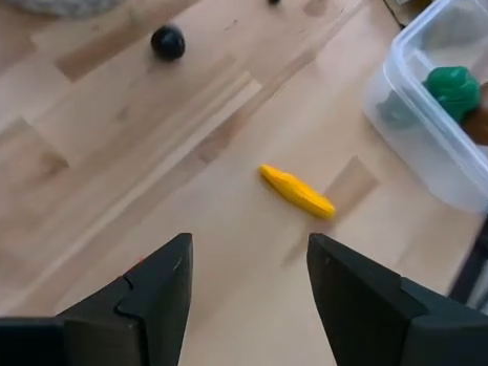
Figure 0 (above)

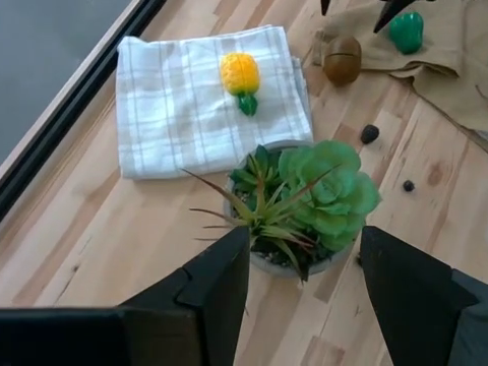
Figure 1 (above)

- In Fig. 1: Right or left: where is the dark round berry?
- right
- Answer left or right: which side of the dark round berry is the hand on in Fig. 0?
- right
